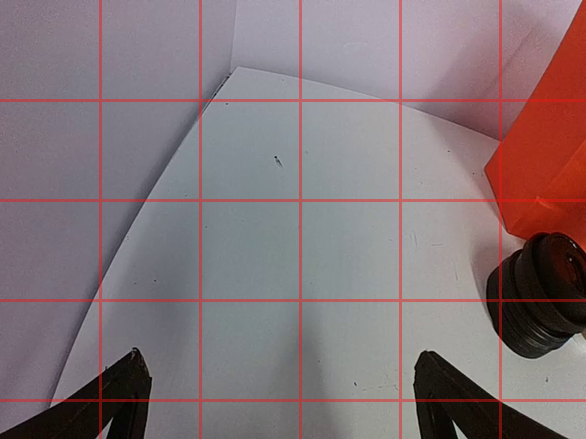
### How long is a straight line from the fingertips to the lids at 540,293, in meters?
~0.198 m

